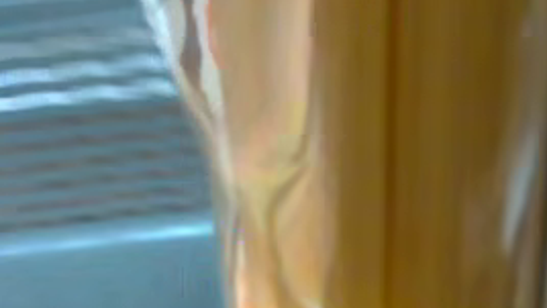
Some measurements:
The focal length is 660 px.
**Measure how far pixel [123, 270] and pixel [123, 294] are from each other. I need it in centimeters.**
2.0 centimetres

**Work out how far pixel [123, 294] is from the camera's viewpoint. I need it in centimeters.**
53.9 centimetres

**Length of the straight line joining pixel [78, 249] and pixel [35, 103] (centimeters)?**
12.8 centimetres

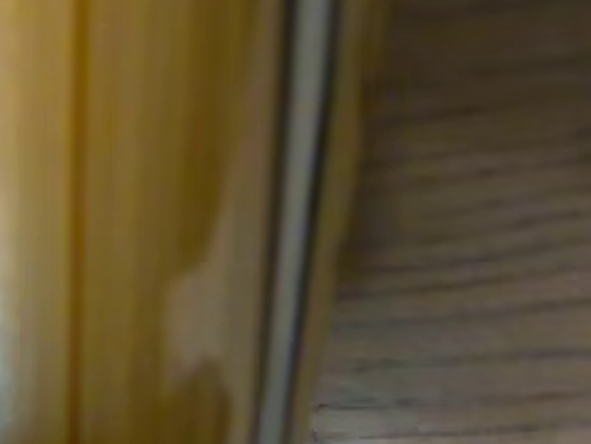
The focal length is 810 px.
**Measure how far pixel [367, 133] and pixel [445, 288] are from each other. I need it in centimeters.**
2.3 centimetres

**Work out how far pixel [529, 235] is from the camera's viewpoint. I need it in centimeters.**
11.0 centimetres

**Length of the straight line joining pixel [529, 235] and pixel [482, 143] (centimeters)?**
1.3 centimetres

